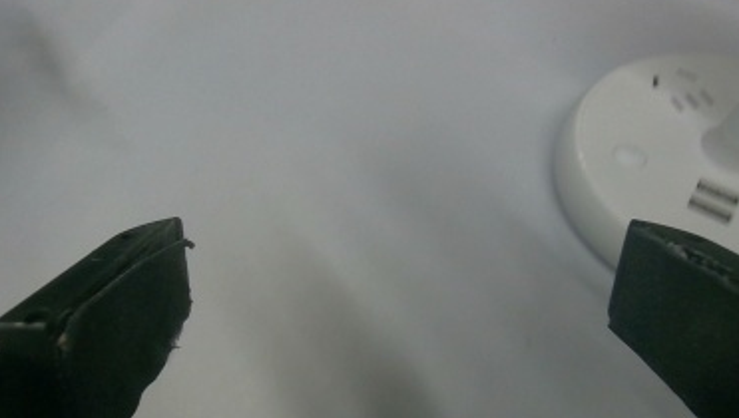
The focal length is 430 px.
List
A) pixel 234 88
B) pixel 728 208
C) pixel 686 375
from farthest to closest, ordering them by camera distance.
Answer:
pixel 234 88
pixel 728 208
pixel 686 375

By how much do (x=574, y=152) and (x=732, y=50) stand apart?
0.144m

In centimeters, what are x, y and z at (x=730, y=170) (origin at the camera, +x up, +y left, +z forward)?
(1.4, -13.0, 16.1)

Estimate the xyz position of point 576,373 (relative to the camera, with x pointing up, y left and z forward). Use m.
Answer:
(-0.058, -0.073, 0.155)

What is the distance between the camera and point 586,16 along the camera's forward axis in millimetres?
260

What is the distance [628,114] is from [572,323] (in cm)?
8.8

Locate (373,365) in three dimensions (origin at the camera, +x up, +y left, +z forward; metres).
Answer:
(-0.058, -0.001, 0.160)

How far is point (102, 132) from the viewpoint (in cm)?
23.3

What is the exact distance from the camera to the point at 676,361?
74mm

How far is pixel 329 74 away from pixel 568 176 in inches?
5.51

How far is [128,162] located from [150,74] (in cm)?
6.8

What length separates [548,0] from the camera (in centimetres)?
27.1

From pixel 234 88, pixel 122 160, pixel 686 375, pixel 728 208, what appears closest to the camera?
pixel 686 375

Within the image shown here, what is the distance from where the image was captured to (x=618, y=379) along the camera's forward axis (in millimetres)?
153

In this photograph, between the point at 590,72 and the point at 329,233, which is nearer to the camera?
the point at 329,233

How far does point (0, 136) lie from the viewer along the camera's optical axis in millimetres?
236

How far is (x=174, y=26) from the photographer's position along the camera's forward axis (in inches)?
11.10

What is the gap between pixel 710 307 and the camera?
68 millimetres

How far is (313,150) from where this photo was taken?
8.56 inches

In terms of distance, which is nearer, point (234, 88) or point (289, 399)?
point (289, 399)

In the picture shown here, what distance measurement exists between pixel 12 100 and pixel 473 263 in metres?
0.282

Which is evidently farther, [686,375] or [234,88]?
[234,88]

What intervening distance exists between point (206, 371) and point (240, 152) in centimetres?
10.8
